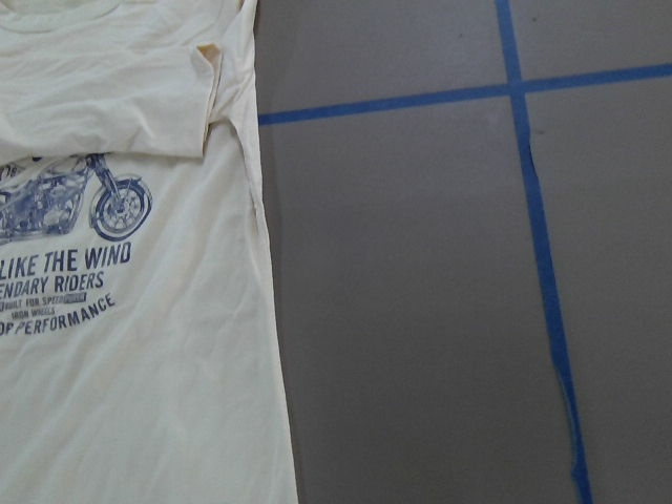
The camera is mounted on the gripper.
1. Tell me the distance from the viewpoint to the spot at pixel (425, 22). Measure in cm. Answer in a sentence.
In this image, the depth of the spot at pixel (425, 22) is roughly 37.7cm.
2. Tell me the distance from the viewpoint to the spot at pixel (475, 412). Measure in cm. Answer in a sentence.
In this image, the depth of the spot at pixel (475, 412) is roughly 29.3cm.
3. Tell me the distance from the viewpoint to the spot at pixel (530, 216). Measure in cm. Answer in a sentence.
In this image, the depth of the spot at pixel (530, 216) is roughly 32.1cm.
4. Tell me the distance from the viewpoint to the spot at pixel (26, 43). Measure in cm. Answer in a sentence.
In this image, the depth of the spot at pixel (26, 43) is roughly 44.2cm.
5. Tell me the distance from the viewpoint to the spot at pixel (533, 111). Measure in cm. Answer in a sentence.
In this image, the depth of the spot at pixel (533, 111) is roughly 34.2cm.
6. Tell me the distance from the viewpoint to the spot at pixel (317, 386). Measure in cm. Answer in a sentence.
In this image, the depth of the spot at pixel (317, 386) is roughly 31.2cm.
